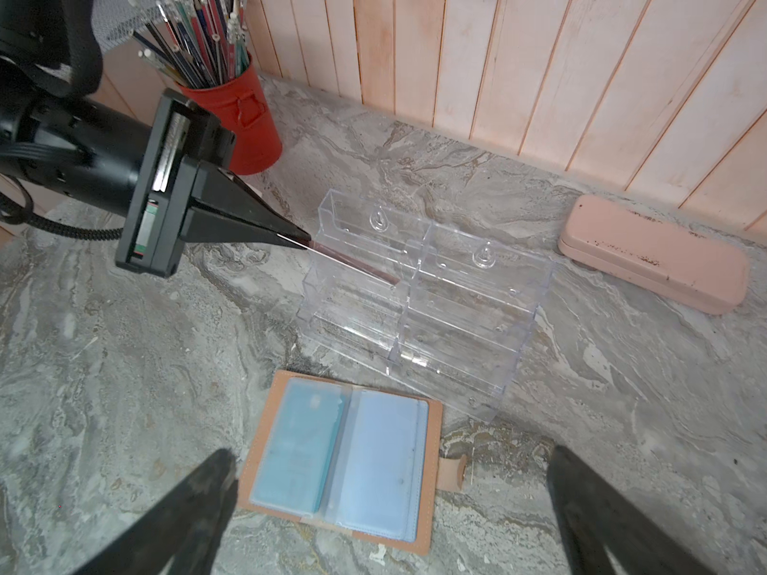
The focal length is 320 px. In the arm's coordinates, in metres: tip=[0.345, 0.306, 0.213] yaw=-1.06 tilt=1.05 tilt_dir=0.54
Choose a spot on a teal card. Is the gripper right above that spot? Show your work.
Teal card: at (295, 443)
Spot straight below the gripper: (410, 496)
Gap right in the image ≈ -0.098 m
Gap up in the image ≈ 0.036 m
Image right, in the arm's axes = (cos(yaw), sin(yaw)) = (cos(-1.06), sin(-1.06)) = (0.489, -0.872)
Image up, in the arm's axes = (-sin(yaw), cos(yaw)) = (0.872, 0.489)
Move = gap right · image right + gap up · image up = -0.098 · (0.489, -0.872) + 0.036 · (0.872, 0.489) = (-0.017, 0.103) m
New position = tip + move = (0.345, 0.306) + (-0.017, 0.103) = (0.328, 0.409) m
Distance to move = √((-0.017)² + 0.103²) = 0.104 m
Lined up (within 0.02 m)? 0.104 ≥ 0.02, so no
